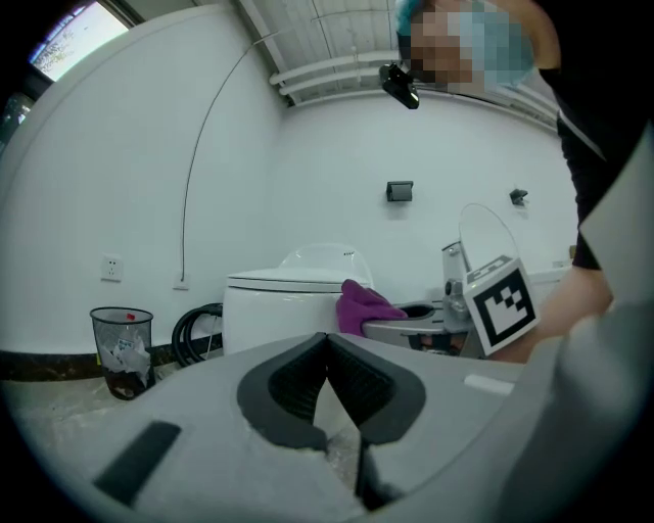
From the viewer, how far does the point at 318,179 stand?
1.189m

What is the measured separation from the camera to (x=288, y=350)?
8.3 centimetres

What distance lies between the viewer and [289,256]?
72.6 cm

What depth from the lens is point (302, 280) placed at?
229 mm

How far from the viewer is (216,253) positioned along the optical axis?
79.5cm

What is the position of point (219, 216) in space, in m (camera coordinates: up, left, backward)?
(0.264, 0.658, -0.809)

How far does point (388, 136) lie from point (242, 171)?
4.142ft

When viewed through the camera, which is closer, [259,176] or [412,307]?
[412,307]

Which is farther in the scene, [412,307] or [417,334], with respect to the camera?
[412,307]

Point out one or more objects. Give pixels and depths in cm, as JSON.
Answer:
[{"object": "purple cloth", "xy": [368, 303], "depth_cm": 21.1}]

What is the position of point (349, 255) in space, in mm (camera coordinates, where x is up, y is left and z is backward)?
(16, -102, -694)

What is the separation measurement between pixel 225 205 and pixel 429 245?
53.02 inches

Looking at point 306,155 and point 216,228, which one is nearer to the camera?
point 216,228

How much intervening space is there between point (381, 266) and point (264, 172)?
1.263 m

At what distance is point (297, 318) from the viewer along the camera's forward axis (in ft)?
0.723

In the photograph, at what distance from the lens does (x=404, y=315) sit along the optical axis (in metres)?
0.189

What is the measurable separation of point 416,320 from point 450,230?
1.058 m

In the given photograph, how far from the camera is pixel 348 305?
0.213m
